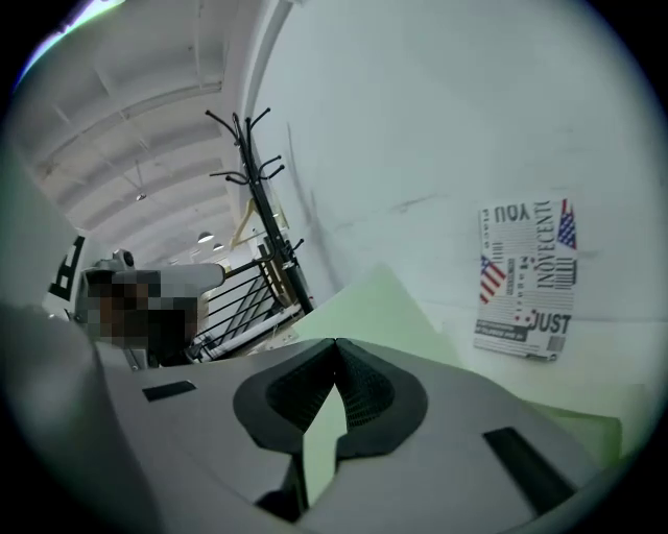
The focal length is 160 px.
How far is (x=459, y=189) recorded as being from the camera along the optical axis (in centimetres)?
25.3

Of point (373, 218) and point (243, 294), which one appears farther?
point (243, 294)

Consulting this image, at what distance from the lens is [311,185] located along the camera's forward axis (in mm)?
663

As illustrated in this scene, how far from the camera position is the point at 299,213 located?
2.866 feet

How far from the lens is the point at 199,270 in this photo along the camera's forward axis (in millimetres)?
117

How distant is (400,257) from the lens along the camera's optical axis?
45.1 cm

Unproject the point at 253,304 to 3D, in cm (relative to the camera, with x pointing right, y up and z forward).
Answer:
(-119.9, -61.1, 215.6)

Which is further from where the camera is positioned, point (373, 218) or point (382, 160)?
point (373, 218)

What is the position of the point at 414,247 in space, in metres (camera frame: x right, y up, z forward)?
(0.218, 0.041, 0.398)

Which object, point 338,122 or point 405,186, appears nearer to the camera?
point 405,186

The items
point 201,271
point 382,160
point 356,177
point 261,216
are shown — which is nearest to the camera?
point 201,271

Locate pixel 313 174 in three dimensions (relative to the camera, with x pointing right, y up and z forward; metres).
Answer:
(-0.087, 0.376, 0.619)

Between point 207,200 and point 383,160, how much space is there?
5.692m

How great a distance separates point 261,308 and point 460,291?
2415 mm

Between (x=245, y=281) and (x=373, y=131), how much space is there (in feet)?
7.739

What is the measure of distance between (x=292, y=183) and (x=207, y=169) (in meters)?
4.172

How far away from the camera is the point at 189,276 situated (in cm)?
10.9

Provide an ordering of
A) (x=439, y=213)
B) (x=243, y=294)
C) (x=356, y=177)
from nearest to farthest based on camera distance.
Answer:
(x=439, y=213) → (x=356, y=177) → (x=243, y=294)

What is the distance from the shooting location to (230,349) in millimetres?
1800

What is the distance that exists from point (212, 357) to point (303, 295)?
2249 mm

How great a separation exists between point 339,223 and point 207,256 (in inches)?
234.58

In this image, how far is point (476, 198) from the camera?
0.234 meters

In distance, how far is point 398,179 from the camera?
35.6 cm
